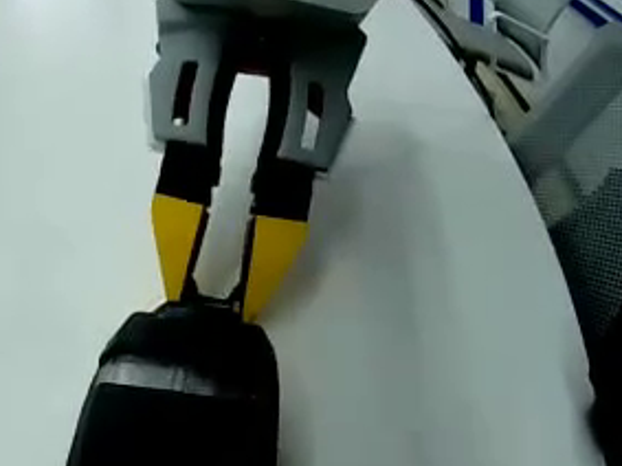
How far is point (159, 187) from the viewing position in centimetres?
17.6

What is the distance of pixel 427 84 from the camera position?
42.8 cm

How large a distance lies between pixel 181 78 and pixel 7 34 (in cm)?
40.7

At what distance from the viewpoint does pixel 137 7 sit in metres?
0.484

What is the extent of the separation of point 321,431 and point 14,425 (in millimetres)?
126

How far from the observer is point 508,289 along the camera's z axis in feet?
0.841

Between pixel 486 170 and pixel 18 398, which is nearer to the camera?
pixel 18 398

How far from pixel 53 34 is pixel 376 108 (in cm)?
34.2

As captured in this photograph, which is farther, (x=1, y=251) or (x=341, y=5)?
(x=1, y=251)

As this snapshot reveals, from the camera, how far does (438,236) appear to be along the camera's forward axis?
273 millimetres

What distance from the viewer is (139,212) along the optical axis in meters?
0.240

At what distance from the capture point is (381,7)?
60.1cm

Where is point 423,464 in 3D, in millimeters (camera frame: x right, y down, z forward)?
(52, 92, 174)

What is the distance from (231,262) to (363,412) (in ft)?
0.317

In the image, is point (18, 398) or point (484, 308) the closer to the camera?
point (18, 398)

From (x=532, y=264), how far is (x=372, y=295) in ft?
0.407

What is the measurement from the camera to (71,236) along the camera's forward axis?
0.219 m

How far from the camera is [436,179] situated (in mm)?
314

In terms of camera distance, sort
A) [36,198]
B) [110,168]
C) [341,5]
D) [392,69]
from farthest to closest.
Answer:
[392,69] → [110,168] → [36,198] → [341,5]

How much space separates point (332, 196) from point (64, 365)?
176mm

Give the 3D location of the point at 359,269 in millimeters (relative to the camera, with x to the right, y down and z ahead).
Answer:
(25, 18, 241)

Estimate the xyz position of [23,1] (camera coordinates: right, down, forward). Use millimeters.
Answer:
(-370, -349, 505)

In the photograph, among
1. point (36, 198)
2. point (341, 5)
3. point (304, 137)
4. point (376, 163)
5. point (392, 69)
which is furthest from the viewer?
point (392, 69)
